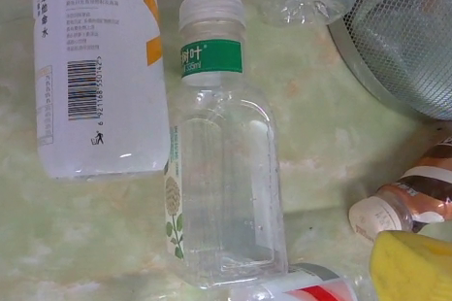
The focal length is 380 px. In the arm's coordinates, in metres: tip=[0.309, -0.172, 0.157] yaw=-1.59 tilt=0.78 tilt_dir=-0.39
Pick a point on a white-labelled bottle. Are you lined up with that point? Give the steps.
White-labelled bottle: at (99, 68)
Where the gripper would land if it went straight down: (100, 202)
Error right in the image ~ -0.013 m
Error up in the image ~ 0.061 m
Image right, in the arm's axes = (cos(yaw), sin(yaw)) = (cos(-1.59), sin(-1.59)) = (-0.019, -1.000)
Image up, in the arm's axes = (-sin(yaw), cos(yaw)) = (1.000, -0.019)
Move = error right * image right + error up * image up = -0.013 * (-0.019, -1.000) + 0.061 * (1.000, -0.019) = (0.061, 0.012) m
New position = tip + move = (0.309, -0.172) + (0.061, 0.012) = (0.370, -0.160) m
Distance to move = sqrt(0.061**2 + 0.012**2) = 0.062 m
Lined up (within 0.02 m)? 0.062 >= 0.02, so no
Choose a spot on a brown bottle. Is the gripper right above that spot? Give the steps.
Brown bottle: at (434, 189)
Where the gripper would land if it went straight down: (100, 202)
Error right in the image ~ 0.223 m
Error up in the image ~ 0.009 m
Image right, in the arm's axes = (cos(yaw), sin(yaw)) = (cos(-1.59), sin(-1.59)) = (-0.019, -1.000)
Image up, in the arm's axes = (-sin(yaw), cos(yaw)) = (1.000, -0.019)
Move = error right * image right + error up * image up = 0.223 * (-0.019, -1.000) + 0.009 * (1.000, -0.019) = (0.005, -0.223) m
New position = tip + move = (0.309, -0.172) + (0.005, -0.223) = (0.314, -0.395) m
Distance to move = sqrt(0.005**2 + (-0.223)**2) = 0.223 m
Lined up (within 0.02 m)? 0.223 >= 0.02, so no
